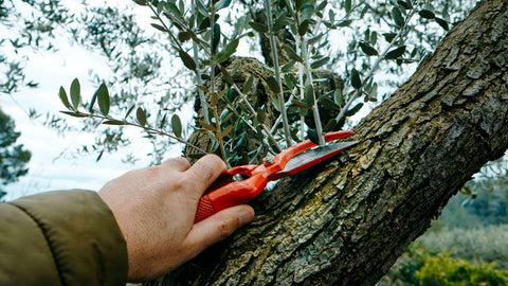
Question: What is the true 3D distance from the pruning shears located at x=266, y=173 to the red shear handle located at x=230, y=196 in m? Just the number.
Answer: 0.041

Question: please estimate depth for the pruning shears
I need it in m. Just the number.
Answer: 0.441

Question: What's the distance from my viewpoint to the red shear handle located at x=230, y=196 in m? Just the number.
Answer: 0.432

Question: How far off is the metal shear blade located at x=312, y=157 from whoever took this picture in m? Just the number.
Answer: 0.440

